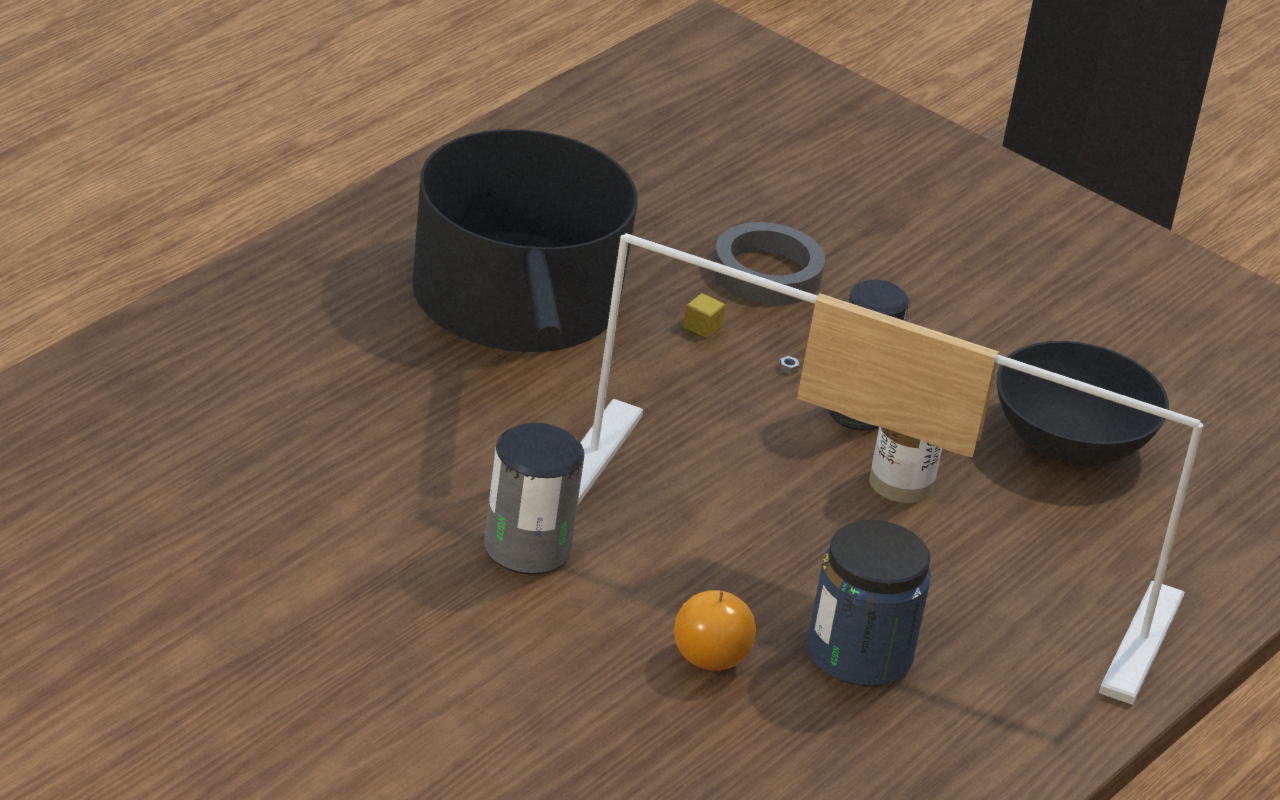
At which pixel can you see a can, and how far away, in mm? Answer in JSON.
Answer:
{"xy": [533, 498], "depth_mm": 3115}

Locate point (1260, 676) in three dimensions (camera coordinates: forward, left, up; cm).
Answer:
(423.1, -69.7, -31.0)

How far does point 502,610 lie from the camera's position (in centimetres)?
312.4

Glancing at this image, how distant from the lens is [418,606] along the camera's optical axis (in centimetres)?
311.4

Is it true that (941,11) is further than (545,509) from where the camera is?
Yes

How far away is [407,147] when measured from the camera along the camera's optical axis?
490.7 centimetres

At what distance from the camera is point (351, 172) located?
190.62 inches

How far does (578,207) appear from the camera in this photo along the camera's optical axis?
11.633 feet

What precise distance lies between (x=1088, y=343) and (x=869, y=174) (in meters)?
0.33

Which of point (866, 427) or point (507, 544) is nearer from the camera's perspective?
point (507, 544)

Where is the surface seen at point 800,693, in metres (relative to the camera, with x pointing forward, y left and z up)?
(3.084, -0.131, -0.240)

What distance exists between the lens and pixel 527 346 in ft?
11.24

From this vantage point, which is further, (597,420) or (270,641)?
(597,420)

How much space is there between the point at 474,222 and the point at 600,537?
18.14 inches

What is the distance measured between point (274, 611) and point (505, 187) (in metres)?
0.62

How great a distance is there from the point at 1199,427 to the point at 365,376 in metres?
0.77

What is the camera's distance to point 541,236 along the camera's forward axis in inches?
140.89

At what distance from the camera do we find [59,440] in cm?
323.6
